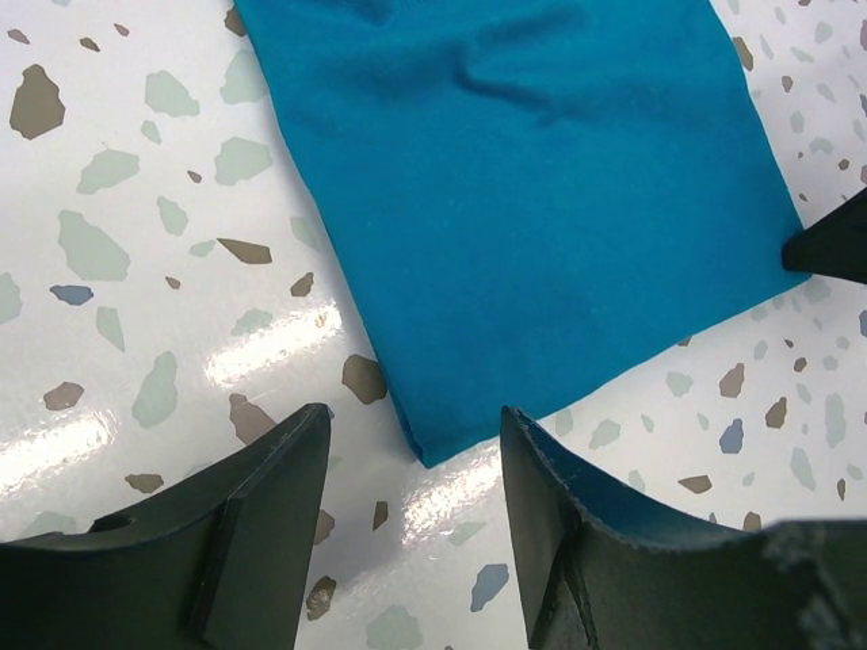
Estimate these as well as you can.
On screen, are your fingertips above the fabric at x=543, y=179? no
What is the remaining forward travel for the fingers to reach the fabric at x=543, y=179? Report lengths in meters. 0.115 meters
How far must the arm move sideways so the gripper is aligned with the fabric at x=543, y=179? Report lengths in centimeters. right by 5.2 centimeters
